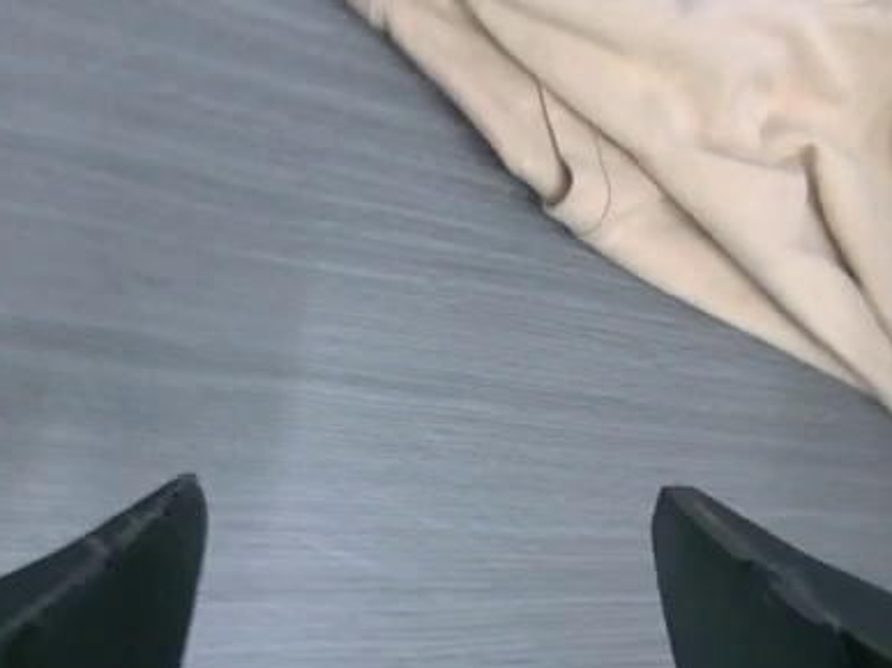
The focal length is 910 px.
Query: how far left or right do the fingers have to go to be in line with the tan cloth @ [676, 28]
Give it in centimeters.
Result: right: 7.4
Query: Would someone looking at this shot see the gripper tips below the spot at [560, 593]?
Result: no
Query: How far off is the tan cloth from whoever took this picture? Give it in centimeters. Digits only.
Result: 28.2
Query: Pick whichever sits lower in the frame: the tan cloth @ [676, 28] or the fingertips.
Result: the fingertips
